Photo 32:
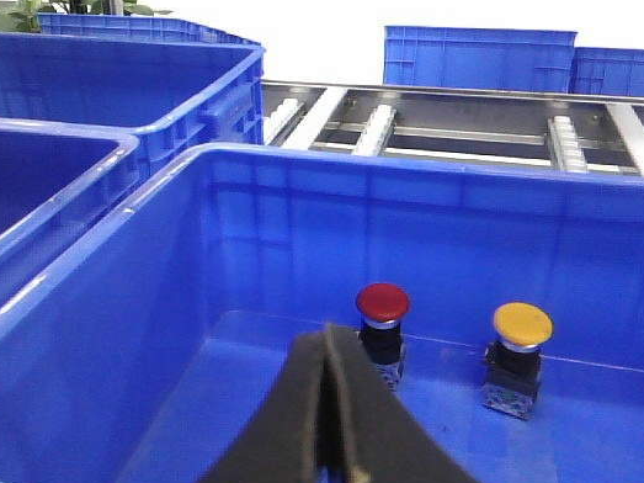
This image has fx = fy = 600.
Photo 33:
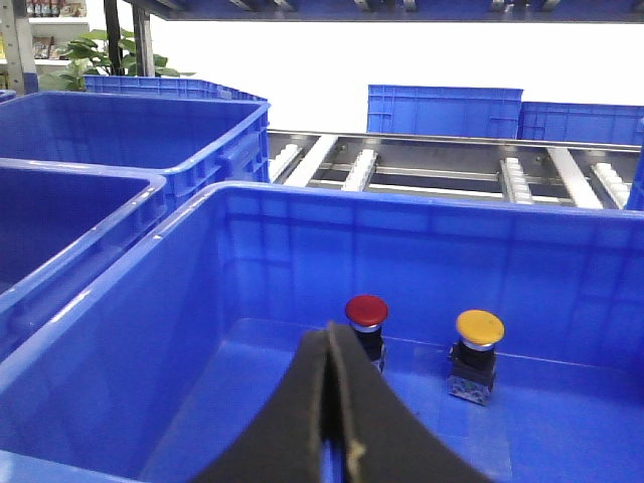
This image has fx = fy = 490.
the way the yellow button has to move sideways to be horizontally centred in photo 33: left.
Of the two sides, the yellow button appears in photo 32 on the right.
